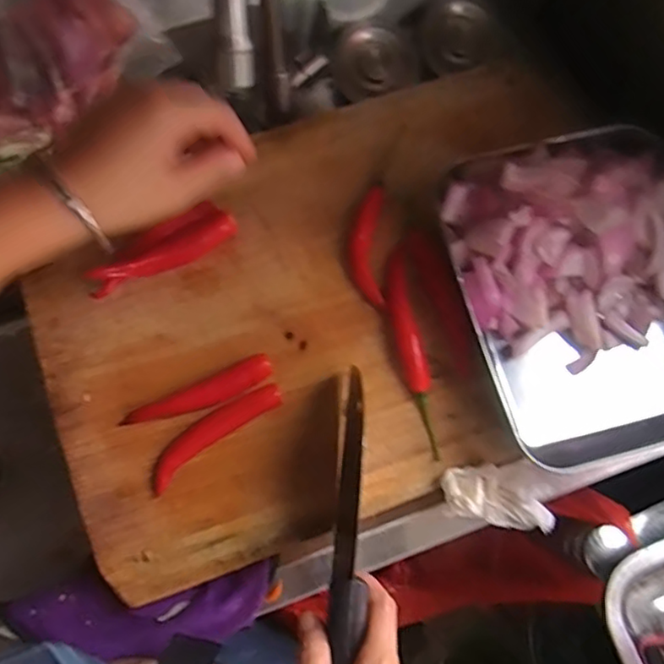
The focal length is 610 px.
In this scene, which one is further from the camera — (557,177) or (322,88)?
(322,88)

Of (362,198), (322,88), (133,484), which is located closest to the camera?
(133,484)

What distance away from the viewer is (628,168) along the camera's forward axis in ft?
1.59

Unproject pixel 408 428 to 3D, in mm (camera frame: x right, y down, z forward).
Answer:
(59, 75, 474)

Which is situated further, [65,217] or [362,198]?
[362,198]

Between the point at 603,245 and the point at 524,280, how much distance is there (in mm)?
73

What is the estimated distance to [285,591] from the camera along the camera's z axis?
1.549 ft

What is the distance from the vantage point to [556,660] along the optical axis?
66.3 centimetres

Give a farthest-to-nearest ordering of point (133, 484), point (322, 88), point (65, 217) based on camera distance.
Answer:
1. point (322, 88)
2. point (133, 484)
3. point (65, 217)

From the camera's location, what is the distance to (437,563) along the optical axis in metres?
0.70

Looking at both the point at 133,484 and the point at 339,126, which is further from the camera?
the point at 339,126

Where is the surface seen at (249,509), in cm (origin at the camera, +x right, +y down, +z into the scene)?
(-6.2, 13.3, 45.8)

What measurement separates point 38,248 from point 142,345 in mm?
174

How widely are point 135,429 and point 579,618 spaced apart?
1.621 ft

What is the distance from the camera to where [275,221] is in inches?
20.15

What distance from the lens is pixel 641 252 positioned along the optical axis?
0.48m

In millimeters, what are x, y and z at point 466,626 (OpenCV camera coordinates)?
(175, 383, 796)

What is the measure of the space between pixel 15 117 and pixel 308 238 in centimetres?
23.1

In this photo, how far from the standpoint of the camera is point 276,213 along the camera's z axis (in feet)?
1.68

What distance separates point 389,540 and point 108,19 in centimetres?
44.6

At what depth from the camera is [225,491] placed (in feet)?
1.51

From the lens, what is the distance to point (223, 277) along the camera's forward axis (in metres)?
0.50

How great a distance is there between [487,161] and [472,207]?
1.64 inches
